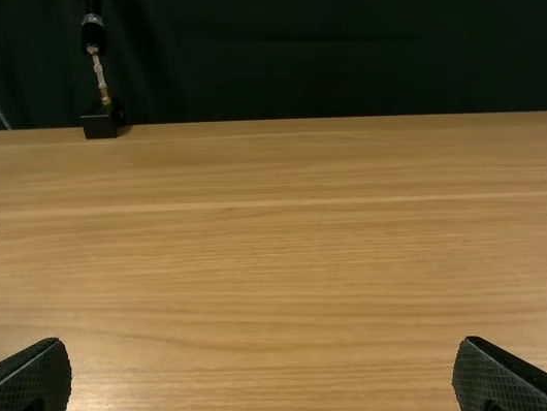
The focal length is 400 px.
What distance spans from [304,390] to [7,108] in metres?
0.73

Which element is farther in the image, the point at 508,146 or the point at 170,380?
the point at 508,146

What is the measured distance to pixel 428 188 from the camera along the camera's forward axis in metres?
0.44

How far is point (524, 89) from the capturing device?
2.301 ft

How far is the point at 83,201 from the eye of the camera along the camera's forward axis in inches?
16.85

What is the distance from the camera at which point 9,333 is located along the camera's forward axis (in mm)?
280

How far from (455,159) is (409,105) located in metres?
0.24

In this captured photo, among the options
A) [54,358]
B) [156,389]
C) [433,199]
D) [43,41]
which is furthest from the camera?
[43,41]

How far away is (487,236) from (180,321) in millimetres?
281

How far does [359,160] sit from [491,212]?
6.26 inches

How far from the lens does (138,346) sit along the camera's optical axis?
0.27 meters

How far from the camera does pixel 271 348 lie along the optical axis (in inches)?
10.59

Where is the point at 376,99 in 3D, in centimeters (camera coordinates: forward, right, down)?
(70.7, 17.8, -18.4)

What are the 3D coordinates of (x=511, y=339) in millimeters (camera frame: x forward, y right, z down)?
(274, 162, 91)

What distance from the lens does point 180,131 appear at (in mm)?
584

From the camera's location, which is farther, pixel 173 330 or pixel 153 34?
pixel 153 34

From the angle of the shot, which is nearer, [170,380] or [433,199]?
[170,380]

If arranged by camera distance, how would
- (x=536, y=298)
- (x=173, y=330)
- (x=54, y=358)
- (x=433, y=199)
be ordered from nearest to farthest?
(x=54, y=358)
(x=173, y=330)
(x=536, y=298)
(x=433, y=199)

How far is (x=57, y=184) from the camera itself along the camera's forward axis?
46.2 cm

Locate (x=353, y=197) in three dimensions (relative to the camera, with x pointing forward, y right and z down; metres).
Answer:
(0.427, 0.084, -0.008)

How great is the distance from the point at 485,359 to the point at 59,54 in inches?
29.37

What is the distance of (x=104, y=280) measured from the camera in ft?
1.07

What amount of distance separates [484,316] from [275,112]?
20.32 inches
